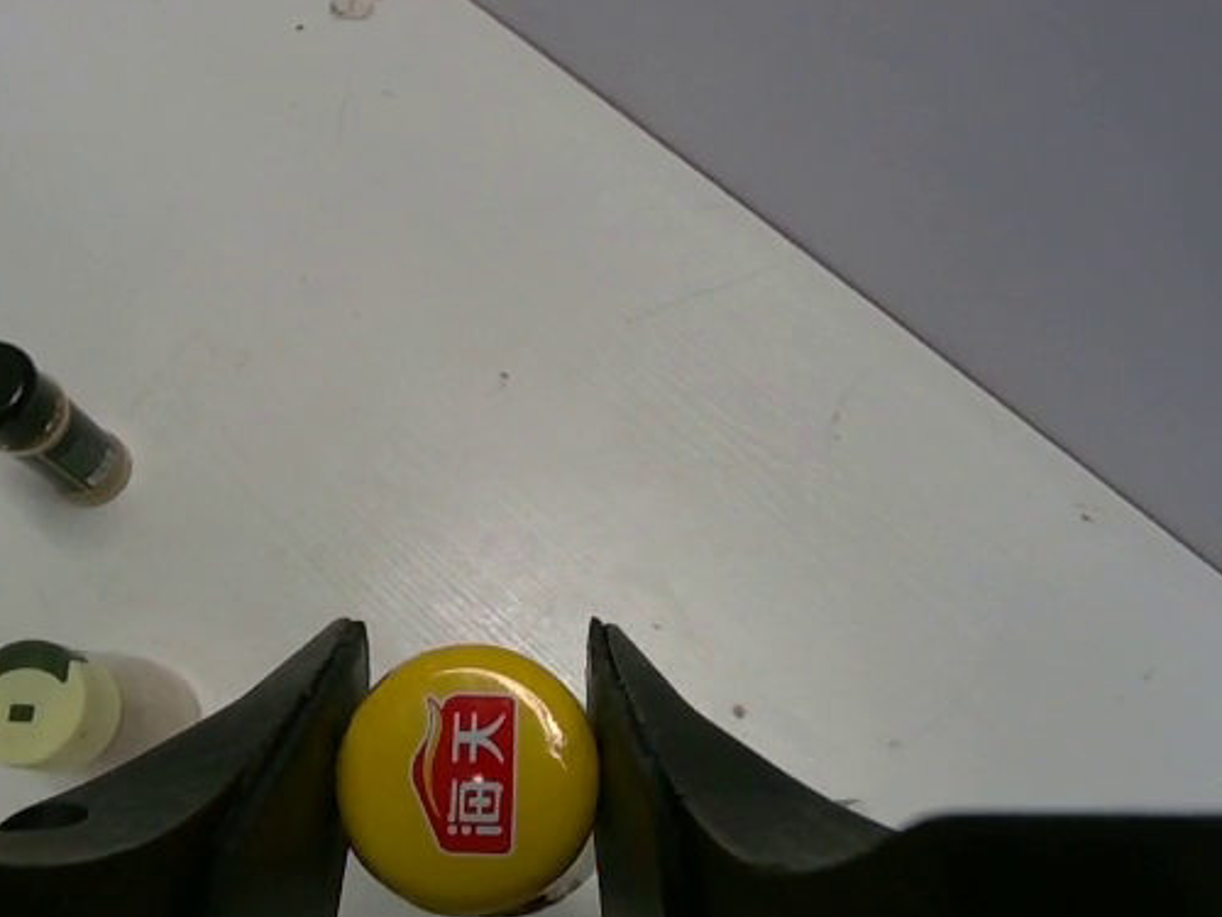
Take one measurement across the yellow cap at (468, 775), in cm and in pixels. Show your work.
True size ~ 3.2 cm
Edge pixels: (468, 646), (468, 915)
Size in pixels = 915 - 646 = 269 px
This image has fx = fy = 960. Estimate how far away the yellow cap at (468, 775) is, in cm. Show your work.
Depth = focal length * true size / size in pixels = 960 * 3.2 / 269 = 11.4 cm
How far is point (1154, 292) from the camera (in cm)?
38.6
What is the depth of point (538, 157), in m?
0.546
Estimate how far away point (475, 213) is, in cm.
53.6
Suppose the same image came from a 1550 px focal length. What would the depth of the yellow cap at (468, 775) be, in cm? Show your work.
Depth = focal length * true size / size in pixels = 1550 * 3.2 / 269 = 18.4 cm
